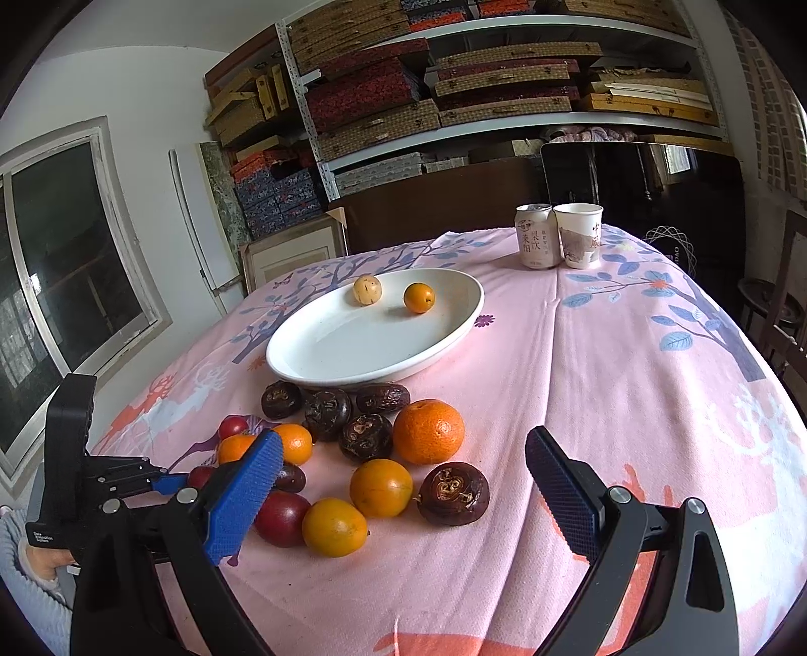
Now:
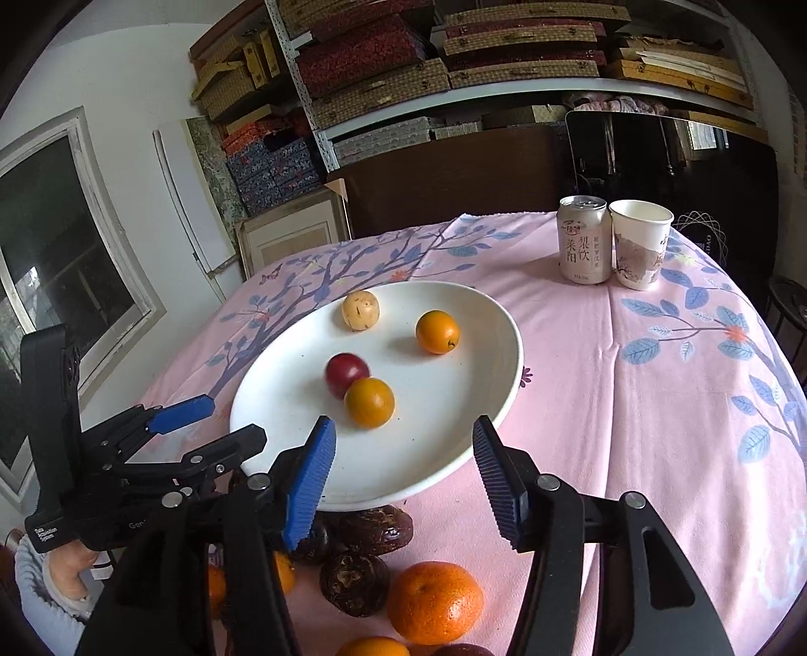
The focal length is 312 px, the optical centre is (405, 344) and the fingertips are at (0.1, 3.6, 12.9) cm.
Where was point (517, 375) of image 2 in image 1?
[478, 309]
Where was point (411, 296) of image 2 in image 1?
[403, 278]
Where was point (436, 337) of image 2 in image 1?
[418, 299]
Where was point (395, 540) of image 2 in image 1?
[398, 397]
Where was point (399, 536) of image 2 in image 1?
[401, 394]
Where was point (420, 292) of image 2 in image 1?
[410, 275]
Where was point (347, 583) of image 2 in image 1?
[361, 431]
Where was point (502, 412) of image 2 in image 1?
[464, 325]
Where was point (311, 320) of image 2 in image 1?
[328, 297]
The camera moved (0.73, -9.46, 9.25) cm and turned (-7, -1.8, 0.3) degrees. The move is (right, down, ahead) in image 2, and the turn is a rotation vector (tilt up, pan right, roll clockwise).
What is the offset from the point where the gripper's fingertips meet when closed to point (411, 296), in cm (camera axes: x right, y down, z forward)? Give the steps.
In image 1: (403, 278)
Lens distortion: small
Corrected for the turn = (403, 278) rotated by (7, 1.8, -0.3) degrees = (412, 237)
Disparity in y = 237 - 296 = -59 px
Pixels from centre = 237 - 344 = -107 px
Depth = (focal length * move down - pixels from centre * move ahead) / disparity = (312 * (-9.46) - (-107) * 9.25) / (-59) = (-2951.52 - (-989.75)) / (-59) = -1961.77 / (-59) = 33.3 cm
Right of the camera = (x - centre x) * depth / focal length = (411 - 405) * 33.3 / 312 = 0.6 cm
Down from the camera = (y - centre y) * depth / focal length = (296 - 344) * 33.3 / 312 = -5.1 cm
From the fingertips = (right, down, depth) - fingertips = (0.6, -5.1, 33.3) - (0.1, 3.6, 12.9) = (0.5, -8.7, 20.4) cm
Would closing now pinch that exact spot? no
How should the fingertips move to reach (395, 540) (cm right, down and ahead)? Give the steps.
In image 1: (398, 397)
Lens distortion: too large to triangulate
Estimated depth: about 14.4 cm
Right of the camera: about -0.5 cm
Down from the camera: about 10.6 cm
From the fingertips = (right, down, depth) - fingertips = (-0.5, 10.6, 14.4) - (0.1, 3.6, 12.9) = (-0.6, 7.0, 1.5) cm
Would closing now pinch that exact spot? no
